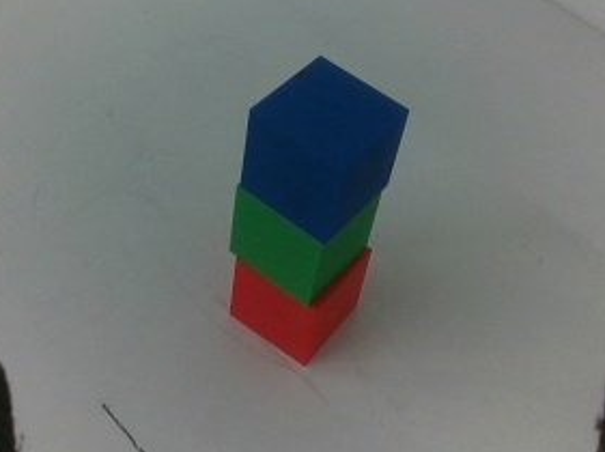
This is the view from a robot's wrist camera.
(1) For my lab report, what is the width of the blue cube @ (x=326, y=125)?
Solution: That'd be about 7.0cm.
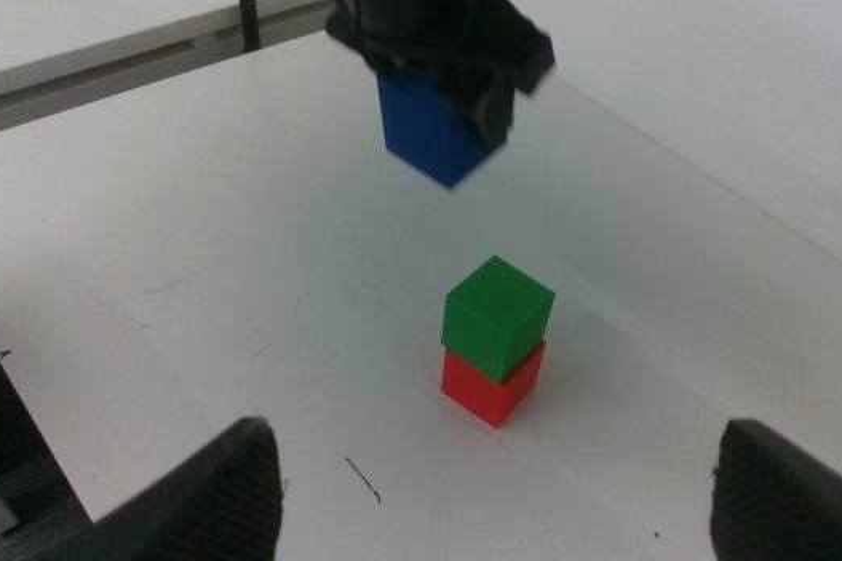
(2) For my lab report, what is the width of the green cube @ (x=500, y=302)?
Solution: That'd be about 6.6cm.
